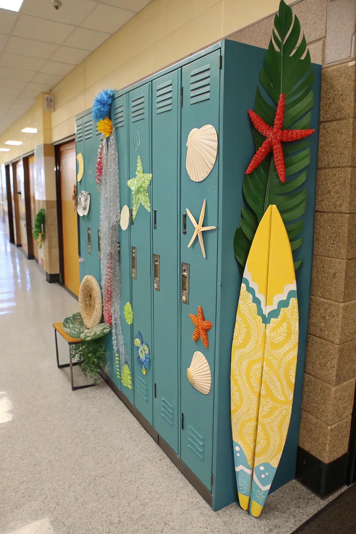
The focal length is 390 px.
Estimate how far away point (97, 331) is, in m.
3.20
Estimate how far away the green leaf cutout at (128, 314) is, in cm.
288.1
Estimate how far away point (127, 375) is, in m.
3.01
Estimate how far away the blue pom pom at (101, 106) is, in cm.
288.7
